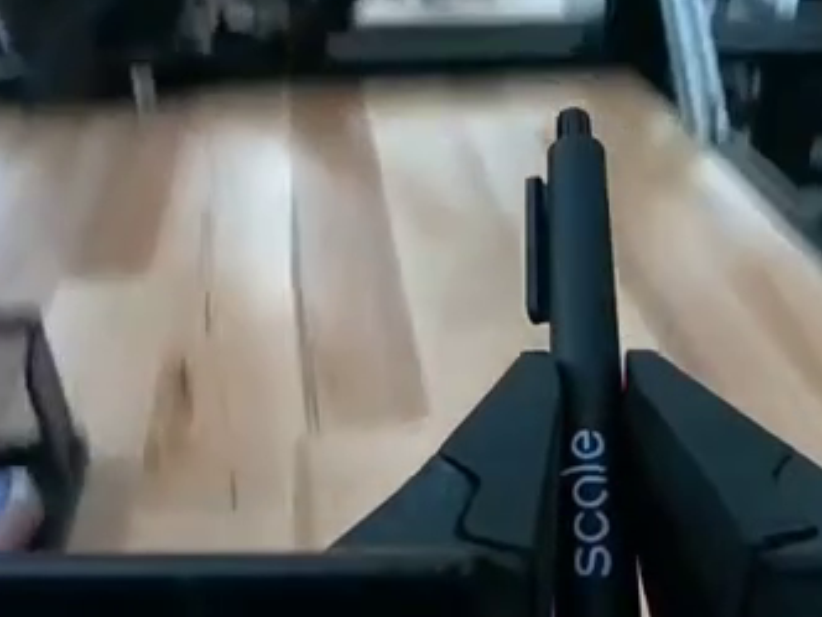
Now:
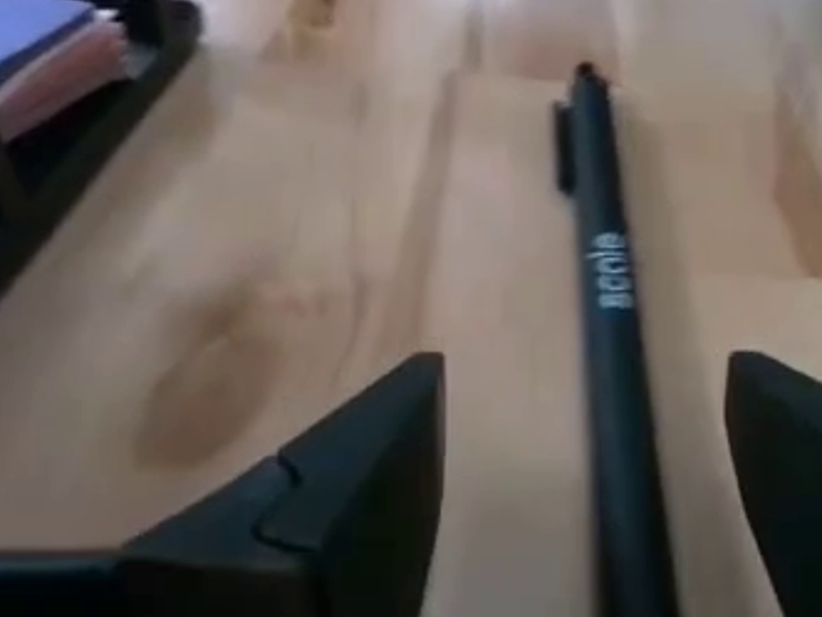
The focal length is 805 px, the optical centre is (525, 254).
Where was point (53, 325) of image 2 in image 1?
out of view
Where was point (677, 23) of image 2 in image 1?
[464, 334]
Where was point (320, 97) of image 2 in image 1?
[200, 493]
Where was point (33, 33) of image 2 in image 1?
out of view
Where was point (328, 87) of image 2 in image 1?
[203, 481]
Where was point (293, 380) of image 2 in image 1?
out of view
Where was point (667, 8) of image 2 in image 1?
[455, 319]
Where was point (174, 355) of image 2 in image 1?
out of view
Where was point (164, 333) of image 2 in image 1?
out of view
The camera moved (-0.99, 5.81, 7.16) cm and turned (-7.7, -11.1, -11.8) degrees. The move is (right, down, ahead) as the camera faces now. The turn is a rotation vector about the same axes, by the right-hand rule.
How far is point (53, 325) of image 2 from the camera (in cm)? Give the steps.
In image 1: out of view, so can't triangulate
Depth ≈ 12.9 cm
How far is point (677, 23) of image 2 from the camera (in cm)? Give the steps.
In image 1: (464, 334)
Lens distortion: small
With the camera's turn undone = (464, 334) rotated by (7.7, 11.1, 11.8) degrees = (616, 228)
Disparity in y = 228 - 23 = 205 px
Pixels from centre = 228 - 254 = -26 px
Depth = (focal length * move down - pixels from centre * move ahead) / disparity = (805 * 5.81 - (-26) * 7.16) / 205 = (4677.05 - (-186.16)) / 205 = 4863.21 / 205 = 23.7 cm
